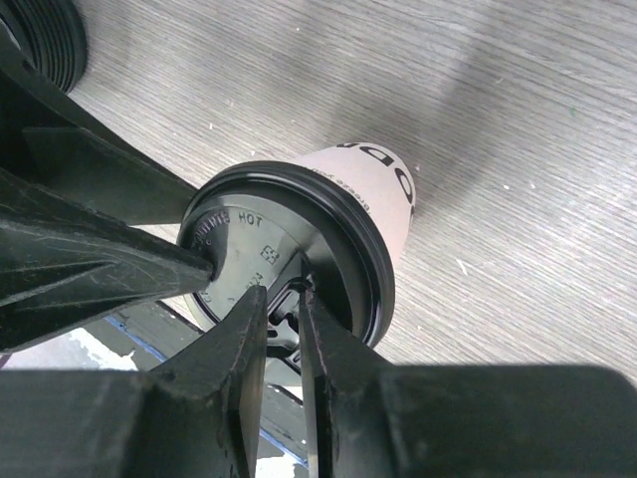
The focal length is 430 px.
(1) How much extra depth does the spot at (x=567, y=145) have over the spot at (x=314, y=297) in centimeters? Format: JSON
Solution: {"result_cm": 7.5}
(2) How much extra depth does the spot at (x=597, y=127) have over the spot at (x=349, y=259) in centimeters? Format: JSON
Solution: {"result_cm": 5.8}
(3) How much extra depth does the spot at (x=420, y=73) have over the spot at (x=297, y=365) in centimeters? Format: JSON
Solution: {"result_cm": 5.8}
(4) So how far away from us is the spot at (x=596, y=166) in this picture in centimeters? Format: JSON
Solution: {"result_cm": 20.2}
(5) how far away is the spot at (x=596, y=166) from the spot at (x=420, y=73)
(Unit: centimeters) Format: JSON
Solution: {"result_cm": 9.1}
(6) The spot at (x=314, y=297) to the spot at (x=567, y=145), how far in centimeters? Format: JSON
Solution: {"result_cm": 15.0}
